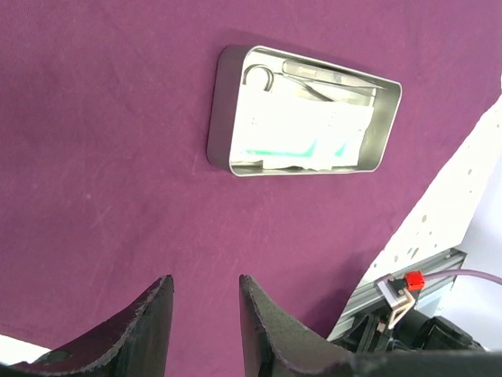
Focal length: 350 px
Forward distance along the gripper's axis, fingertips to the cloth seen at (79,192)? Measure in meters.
0.080
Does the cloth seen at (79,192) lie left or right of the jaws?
left
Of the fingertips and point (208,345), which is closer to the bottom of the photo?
point (208,345)
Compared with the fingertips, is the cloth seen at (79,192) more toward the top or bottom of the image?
top
